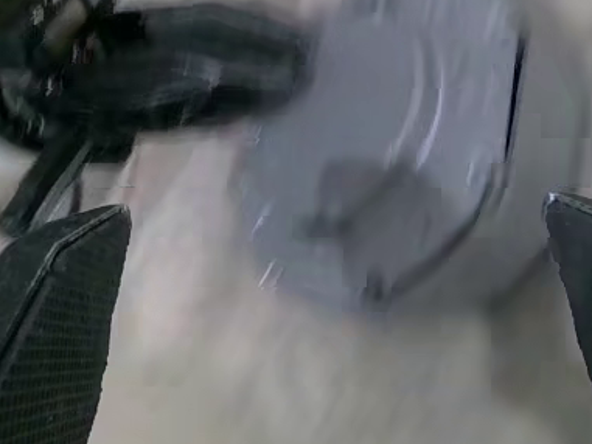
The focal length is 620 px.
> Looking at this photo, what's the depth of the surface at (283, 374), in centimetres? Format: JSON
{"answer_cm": 17.0}
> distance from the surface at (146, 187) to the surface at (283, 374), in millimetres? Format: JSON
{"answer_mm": 125}
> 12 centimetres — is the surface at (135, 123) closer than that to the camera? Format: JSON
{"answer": false}
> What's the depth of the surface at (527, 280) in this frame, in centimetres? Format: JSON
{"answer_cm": 12.4}
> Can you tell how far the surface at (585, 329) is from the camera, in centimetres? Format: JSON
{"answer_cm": 8.9}
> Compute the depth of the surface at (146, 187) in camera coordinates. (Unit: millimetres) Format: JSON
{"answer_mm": 264}
